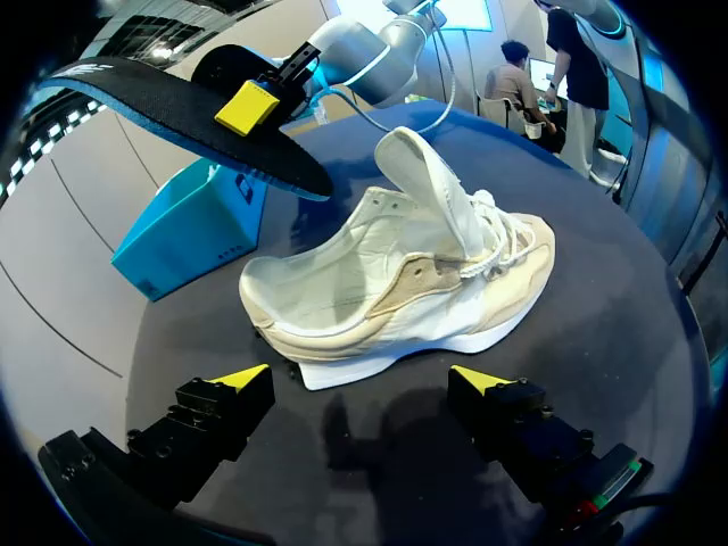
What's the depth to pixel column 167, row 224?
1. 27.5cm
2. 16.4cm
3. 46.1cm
1. 27.5cm
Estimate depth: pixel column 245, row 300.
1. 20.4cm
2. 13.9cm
2. 13.9cm
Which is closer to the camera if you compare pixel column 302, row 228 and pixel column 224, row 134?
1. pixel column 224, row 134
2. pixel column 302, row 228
1. pixel column 224, row 134
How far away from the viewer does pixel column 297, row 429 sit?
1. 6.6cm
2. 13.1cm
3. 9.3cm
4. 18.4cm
4. 18.4cm
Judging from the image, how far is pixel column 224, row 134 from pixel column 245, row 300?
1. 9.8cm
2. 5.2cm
1. 9.8cm
